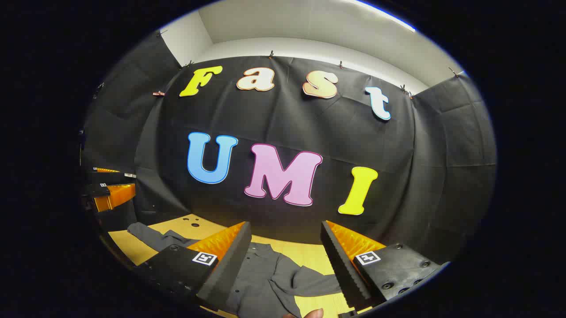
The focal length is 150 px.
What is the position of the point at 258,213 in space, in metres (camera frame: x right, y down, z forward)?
(-0.139, 0.319, 0.737)

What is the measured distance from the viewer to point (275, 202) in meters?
0.72

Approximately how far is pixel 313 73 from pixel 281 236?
1.20 meters

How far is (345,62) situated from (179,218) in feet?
5.91

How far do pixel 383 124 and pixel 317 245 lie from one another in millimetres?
954

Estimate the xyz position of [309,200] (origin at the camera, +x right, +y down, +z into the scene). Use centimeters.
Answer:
(13.4, 22.2, 70.3)

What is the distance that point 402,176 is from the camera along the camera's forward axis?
2.217 ft

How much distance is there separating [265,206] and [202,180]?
396mm

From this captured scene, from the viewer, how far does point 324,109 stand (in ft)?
2.35

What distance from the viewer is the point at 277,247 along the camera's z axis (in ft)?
2.22

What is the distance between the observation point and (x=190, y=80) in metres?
0.68

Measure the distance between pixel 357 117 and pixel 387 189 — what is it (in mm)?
524

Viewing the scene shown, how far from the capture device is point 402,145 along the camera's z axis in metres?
0.68

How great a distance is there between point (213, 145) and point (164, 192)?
569 millimetres

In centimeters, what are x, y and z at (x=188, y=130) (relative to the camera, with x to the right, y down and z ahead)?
(-56.4, -21.5, 67.9)

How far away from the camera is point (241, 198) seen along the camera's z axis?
731 millimetres

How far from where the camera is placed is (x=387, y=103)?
0.71m

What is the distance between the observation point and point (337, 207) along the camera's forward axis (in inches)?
27.64
